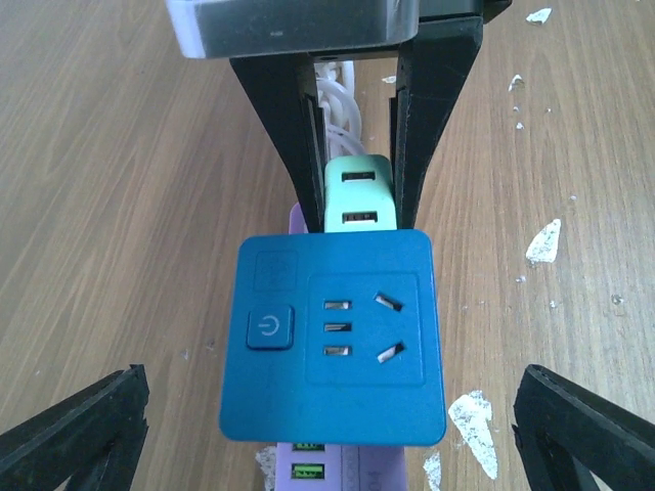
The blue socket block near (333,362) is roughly 6cm across.
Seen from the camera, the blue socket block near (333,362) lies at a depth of 11cm.
